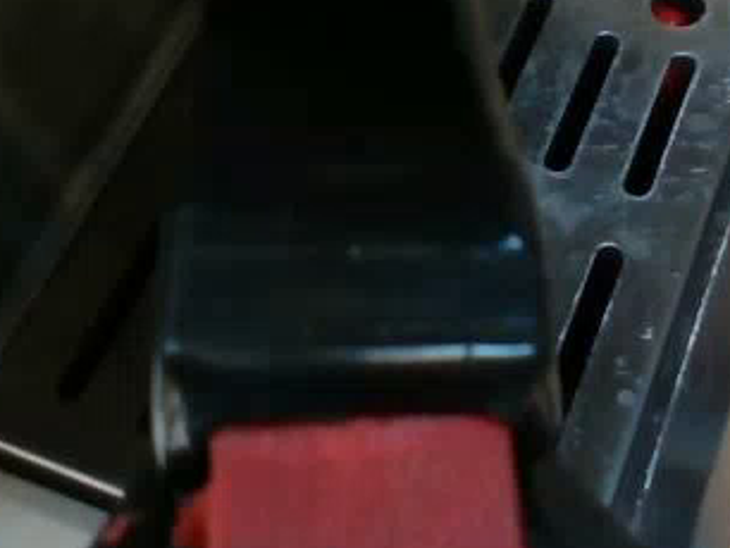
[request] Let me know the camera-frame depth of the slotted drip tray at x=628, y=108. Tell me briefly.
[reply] Around 287 millimetres.
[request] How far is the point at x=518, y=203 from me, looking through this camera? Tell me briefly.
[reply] Looks like 99 millimetres.
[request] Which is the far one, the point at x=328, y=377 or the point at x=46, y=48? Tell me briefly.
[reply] The point at x=46, y=48, it's more distant.
